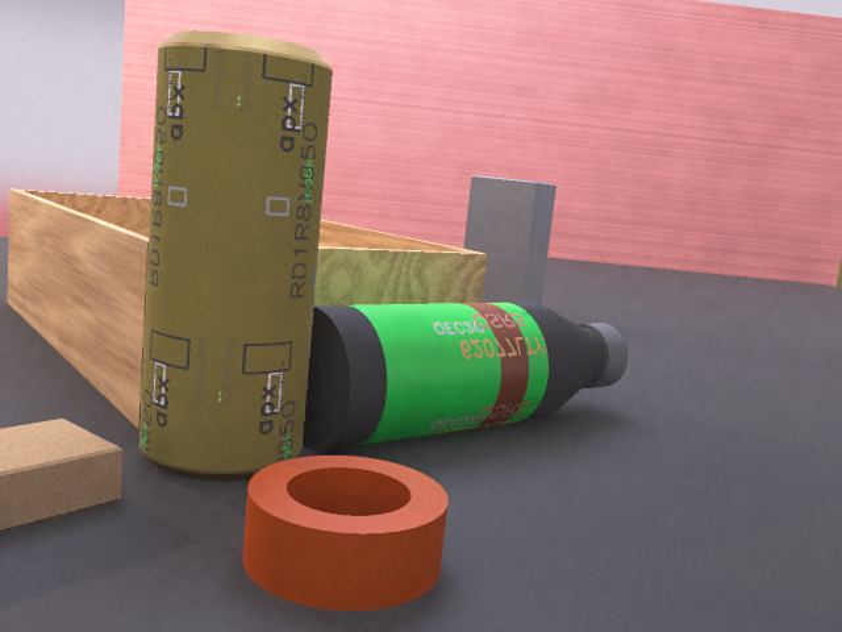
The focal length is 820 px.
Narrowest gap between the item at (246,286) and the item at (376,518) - 2.9 centimeters
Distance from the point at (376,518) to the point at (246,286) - 8.5 centimeters
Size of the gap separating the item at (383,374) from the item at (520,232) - 16.6 centimeters
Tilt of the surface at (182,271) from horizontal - 90°
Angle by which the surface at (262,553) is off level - 90°
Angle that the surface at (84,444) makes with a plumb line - 90°
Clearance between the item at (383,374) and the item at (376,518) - 3.8 centimeters
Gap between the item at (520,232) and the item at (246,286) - 29.4 centimeters
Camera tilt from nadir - 80°
